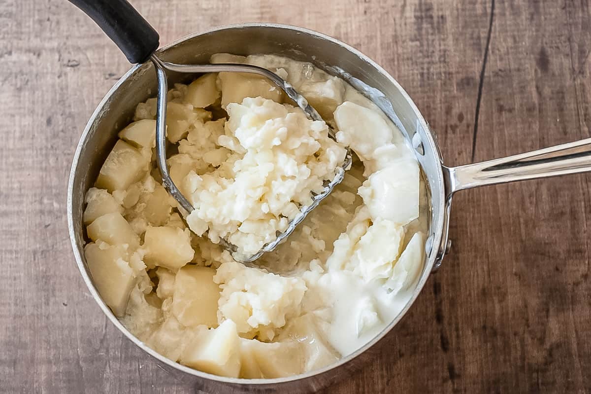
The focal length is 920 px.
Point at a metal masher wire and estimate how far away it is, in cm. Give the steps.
Location: (281, 86)
Opposite edges: (151, 55), (306, 213)
Size in pixels = √((306 − 151)² + (213 − 55)²) = 221 px
Actual size ≈ 11.7 cm
Distance = focal length × actual size / size in pixels = 920 × 11.7 / 221 = 48.7 cm
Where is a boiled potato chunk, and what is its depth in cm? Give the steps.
Location: (110, 274)
Opposite edges: (98, 243), (124, 312)
Size in pixels = √((124 − 98)² + (312 − 243)²) = 74 px
Actual size ≈ 3.7 cm
Distance = focal length × actual size / size in pixels = 920 × 3.7 / 74 = 46.0 cm
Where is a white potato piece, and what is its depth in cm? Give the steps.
Location: (257, 299)
Opposite edges: (213, 279), (299, 313)
Size in pixels = √((299 − 213)² + (313 − 279)²) = 92 px
Actual size ≈ 4.7 cm
Distance = focal length × actual size / size in pixels = 920 × 4.7 / 92 = 47.0 cm
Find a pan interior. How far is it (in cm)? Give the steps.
Location: (254, 44)
Opposite edges: (80, 142), (425, 124)
Size in pixels = √((425 − 80)² + (142 − 124)²) = 345 px
Actual size ≈ 18.5 cm
Distance = focal length × actual size / size in pixels = 920 × 18.5 / 345 = 49.3 cm
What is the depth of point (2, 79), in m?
0.534
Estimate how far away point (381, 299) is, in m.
0.475
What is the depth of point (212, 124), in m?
0.504
